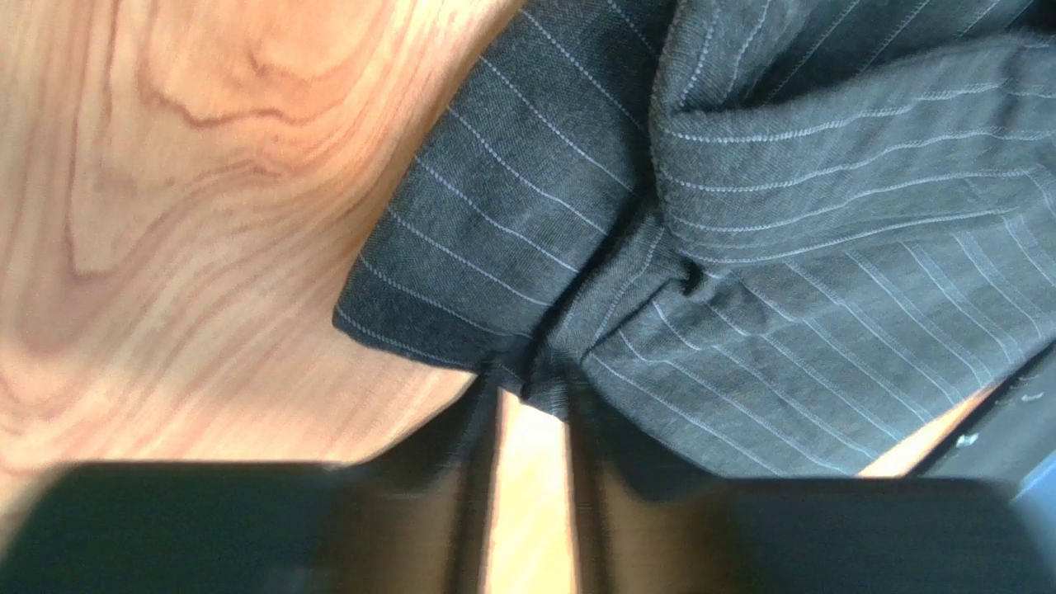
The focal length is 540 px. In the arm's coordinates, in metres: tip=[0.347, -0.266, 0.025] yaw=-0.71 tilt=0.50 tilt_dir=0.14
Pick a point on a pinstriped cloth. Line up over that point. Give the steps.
Pinstriped cloth: at (720, 213)
Going straight down, the gripper lands at: (532, 370)
Error right in the picture ~ 0.043 m
Error up in the picture ~ 0.045 m
Picture right, in the arm's axes = (cos(yaw), sin(yaw)) = (cos(-0.71), sin(-0.71)) = (0.758, -0.652)
Picture up, in the arm's axes = (-sin(yaw), cos(yaw)) = (0.652, 0.758)
Move = error right * picture right + error up * picture up = 0.043 * (0.758, -0.652) + 0.045 * (0.652, 0.758) = (0.062, 0.006) m
New position = tip + move = (0.347, -0.266) + (0.062, 0.006) = (0.409, -0.260) m
Length of the move = sqrt(0.062**2 + 0.006**2) = 0.062 m
Lined up before moving (within 0.02 m)? 0.062 >= 0.02, so no
